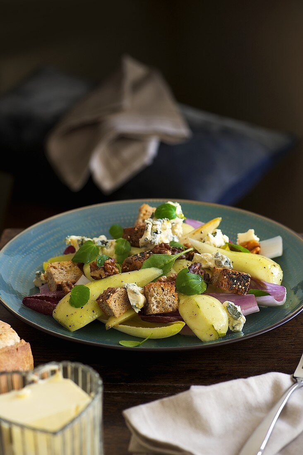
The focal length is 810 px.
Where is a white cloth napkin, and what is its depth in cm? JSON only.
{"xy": [116, 130], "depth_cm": 135.8}
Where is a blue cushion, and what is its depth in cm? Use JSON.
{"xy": [210, 161], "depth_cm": 133.8}
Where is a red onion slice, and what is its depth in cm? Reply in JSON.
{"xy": [239, 300], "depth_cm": 69.5}
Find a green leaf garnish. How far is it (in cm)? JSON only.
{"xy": [162, 261], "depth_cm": 71.2}
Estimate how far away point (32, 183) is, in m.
1.47
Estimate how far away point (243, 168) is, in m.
1.36
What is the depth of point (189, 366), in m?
0.67
